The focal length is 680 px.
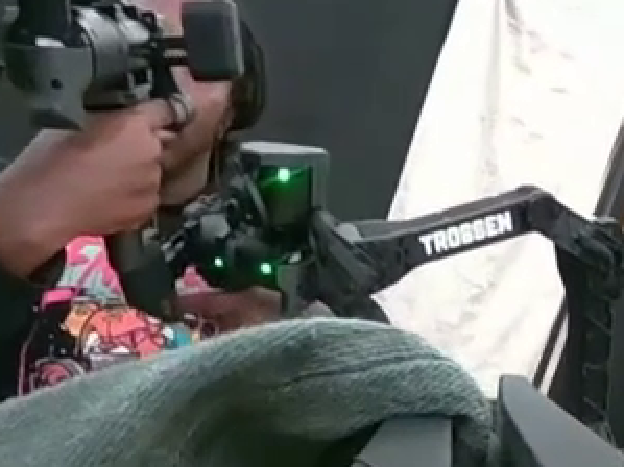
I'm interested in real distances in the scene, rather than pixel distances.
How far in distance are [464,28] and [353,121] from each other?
0.488 m

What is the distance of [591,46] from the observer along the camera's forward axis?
7.714 ft

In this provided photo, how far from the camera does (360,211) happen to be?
2.199m

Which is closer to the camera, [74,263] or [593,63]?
[74,263]

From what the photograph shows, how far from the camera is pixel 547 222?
1.913ft

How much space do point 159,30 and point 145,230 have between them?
0.178 m

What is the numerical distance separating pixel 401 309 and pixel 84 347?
178.5 cm

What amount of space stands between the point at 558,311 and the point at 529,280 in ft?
0.709

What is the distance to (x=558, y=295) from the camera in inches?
101.61

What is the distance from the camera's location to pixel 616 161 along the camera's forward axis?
2.464 meters

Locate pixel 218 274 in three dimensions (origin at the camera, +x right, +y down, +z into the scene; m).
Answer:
(-0.092, 0.043, 0.700)

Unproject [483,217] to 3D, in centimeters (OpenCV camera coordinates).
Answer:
(15.3, -1.4, 58.5)

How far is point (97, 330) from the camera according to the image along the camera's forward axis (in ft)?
2.529

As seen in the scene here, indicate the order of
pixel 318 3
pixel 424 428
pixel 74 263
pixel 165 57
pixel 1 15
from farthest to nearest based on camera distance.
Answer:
1. pixel 318 3
2. pixel 74 263
3. pixel 165 57
4. pixel 1 15
5. pixel 424 428

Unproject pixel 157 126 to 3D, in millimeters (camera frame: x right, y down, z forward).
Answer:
(-132, -92, 621)

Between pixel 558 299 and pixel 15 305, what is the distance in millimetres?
2336

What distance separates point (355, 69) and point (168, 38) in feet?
4.943

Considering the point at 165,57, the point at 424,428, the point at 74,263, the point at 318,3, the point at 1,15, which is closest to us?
the point at 424,428

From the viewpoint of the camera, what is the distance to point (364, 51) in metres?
2.074

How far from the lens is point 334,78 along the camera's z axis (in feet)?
6.801

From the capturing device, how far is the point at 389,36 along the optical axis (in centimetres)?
208.2

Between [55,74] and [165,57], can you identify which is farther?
[165,57]
